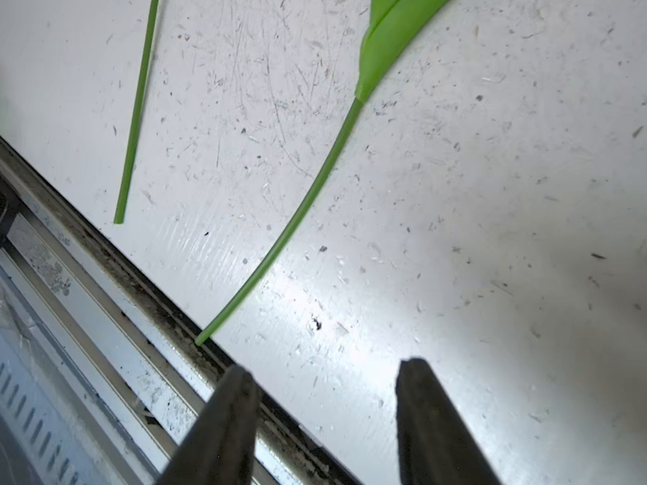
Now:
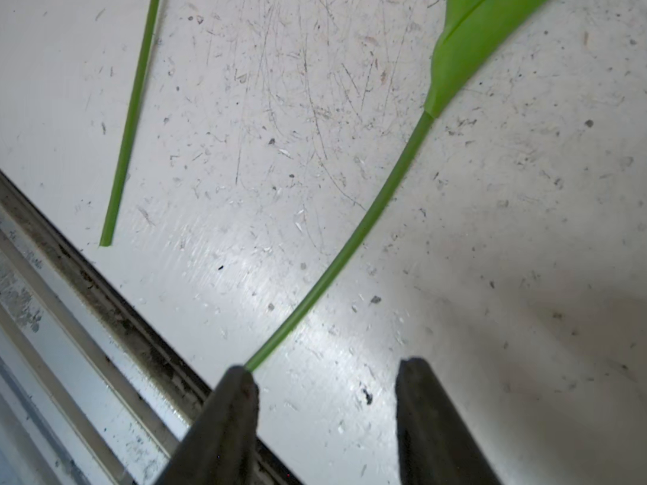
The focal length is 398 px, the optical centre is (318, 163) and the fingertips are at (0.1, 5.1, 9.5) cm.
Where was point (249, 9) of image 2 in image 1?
[224, 26]
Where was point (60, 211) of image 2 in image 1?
[83, 199]
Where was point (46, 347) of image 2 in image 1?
[75, 307]
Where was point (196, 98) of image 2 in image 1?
[185, 100]
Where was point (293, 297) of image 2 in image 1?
[261, 252]
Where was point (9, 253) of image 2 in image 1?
[44, 236]
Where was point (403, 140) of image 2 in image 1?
[341, 121]
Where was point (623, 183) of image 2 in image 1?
[504, 142]
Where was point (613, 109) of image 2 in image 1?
[497, 85]
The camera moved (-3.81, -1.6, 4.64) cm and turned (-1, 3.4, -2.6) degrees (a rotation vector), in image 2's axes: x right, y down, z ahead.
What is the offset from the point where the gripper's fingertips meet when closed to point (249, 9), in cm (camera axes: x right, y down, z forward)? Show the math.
Match in image 1: (224, 26)
Lens distortion: small
With the camera's turn undone = (224, 26) rotated by (1, -3.4, 2.6) degrees = (205, 11)
Parallax in x = 205 - 249 = -44 px
Pixels from centre = 205 - 318 = -113 px
Depth = (focal length * move right - pixels from centre * move ahead) / parallax = (398 * (-3.81) - (-113) * 4.64) / (-44) = (-1516.38 - (-524.32)) / (-44) = -992.06 / (-44) = 22.5 cm
Right of the camera ~ -3.9 cm
Down from the camera ~ -8.1 cm
Offset = (right, down, depth) - fingertips = (-3.9, -8.1, 22.5) - (0.1, 5.1, 9.5) = (-4.0, -13.2, 13.0) cm
Would closing now pinch that exact spot? no
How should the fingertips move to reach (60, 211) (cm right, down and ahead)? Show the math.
Match in image 1: (83, 199)
Lens distortion: small
With the camera's turn undone = (83, 199) rotated by (1, -3.4, 2.6) degrees = (49, 182)
Parallax in y = 182 - 211 = -29 px
Pixels from centre = 182 - 163 = 19 px
Depth = (focal length * move down - pixels from centre * move ahead) / parallax = (398 * (-1.6) - 19 * 4.64) / (-29) = (-636.8 - 88.16) / (-29) = -724.96 / (-29) = 25.0 cm
Right of the camera = (x - centre x) * depth / focal length = (60 - 318) * 25.0 / 398 = -16.2 cm
Down from the camera = (y - centre y) * depth / focal length = (211 - 163) * 25.0 / 398 = 3.0 cm
Offset = (right, down, depth) - fingertips = (-16.2, 3.0, 25.0) - (0.1, 5.1, 9.5) = (-16.3, -2.1, 15.5) cm
Would closing now pinch that exact spot? no
